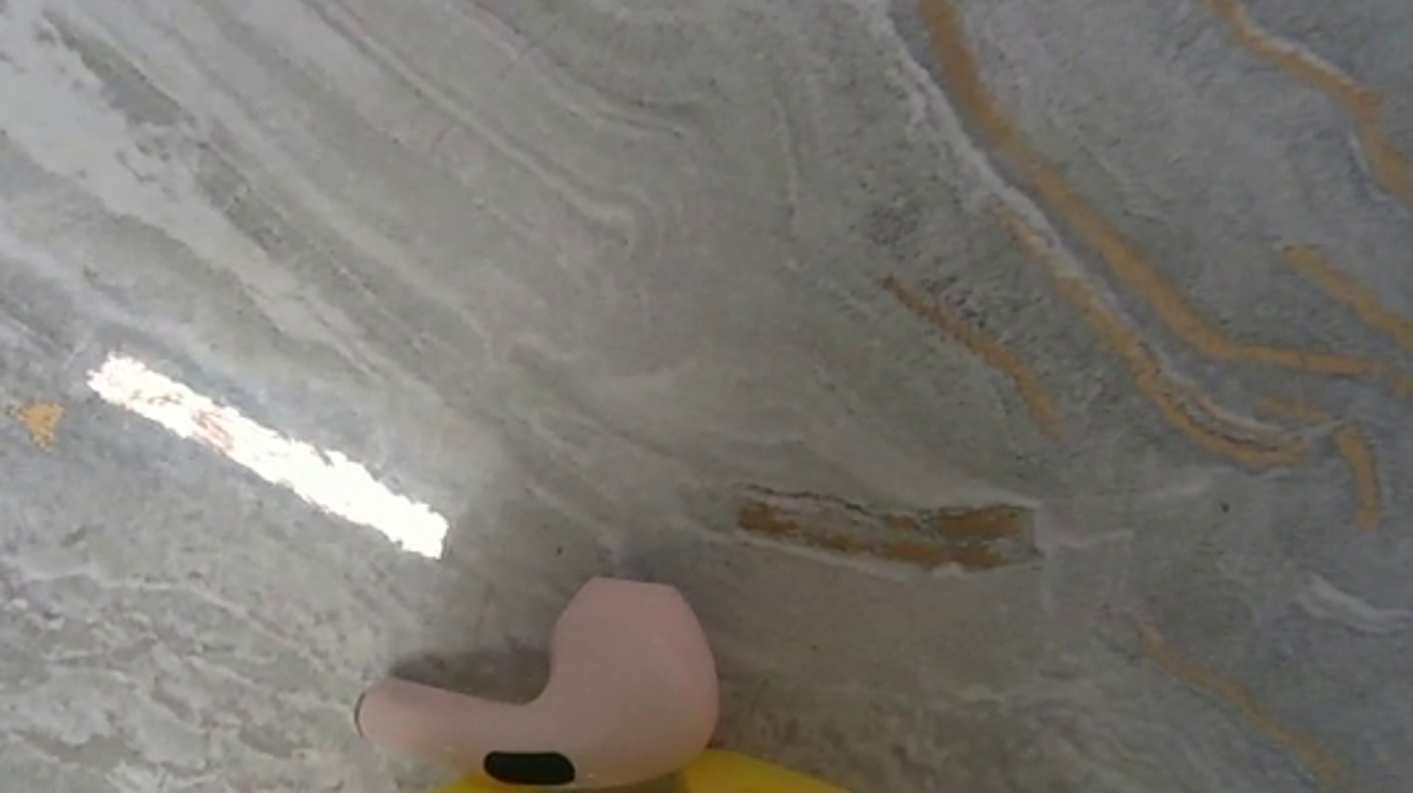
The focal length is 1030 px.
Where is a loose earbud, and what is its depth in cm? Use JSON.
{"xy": [576, 691], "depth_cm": 8.9}
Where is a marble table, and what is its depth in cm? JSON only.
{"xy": [865, 179], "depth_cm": 7.9}
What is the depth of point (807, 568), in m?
0.087
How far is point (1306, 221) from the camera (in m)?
0.075
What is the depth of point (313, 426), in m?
0.091
